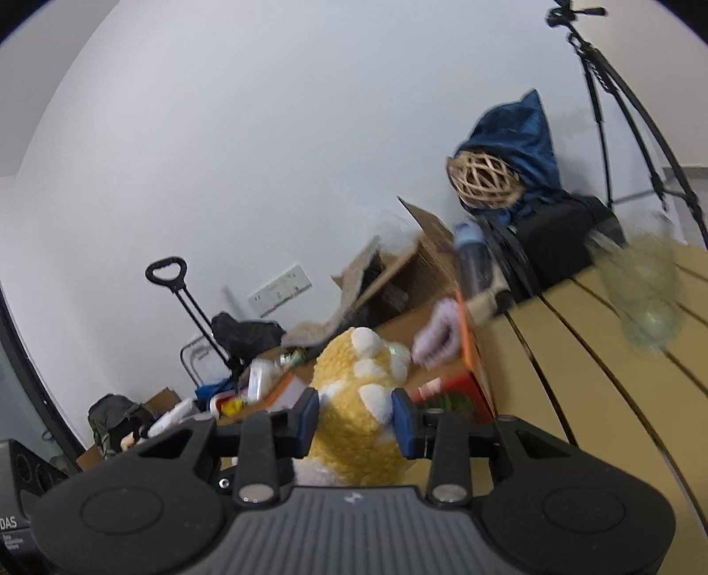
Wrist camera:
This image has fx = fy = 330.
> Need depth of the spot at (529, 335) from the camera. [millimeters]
I'd say 367 millimeters.
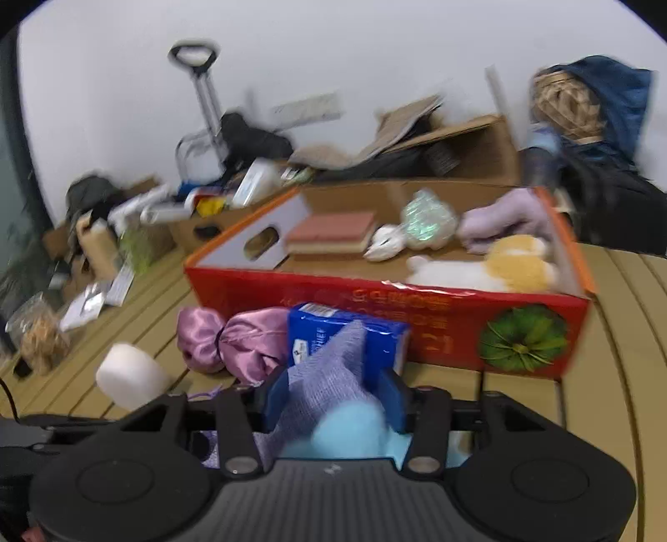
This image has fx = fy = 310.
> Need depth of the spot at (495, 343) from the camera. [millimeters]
I'd say 170 millimeters.
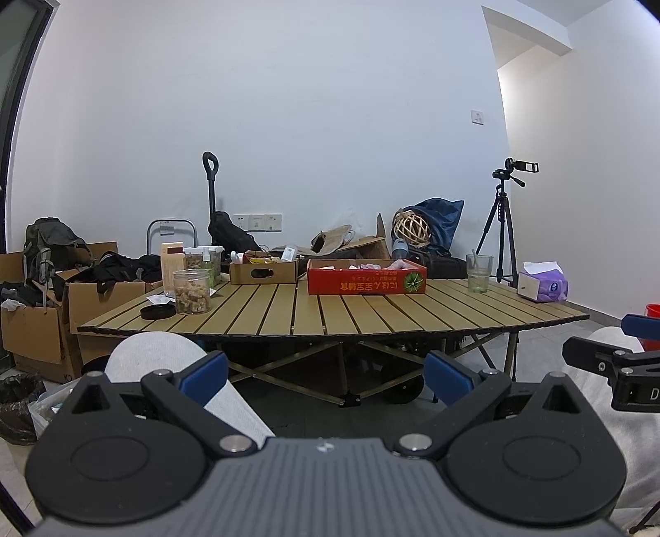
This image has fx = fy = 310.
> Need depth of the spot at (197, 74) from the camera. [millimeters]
I'd say 1360 millimeters.
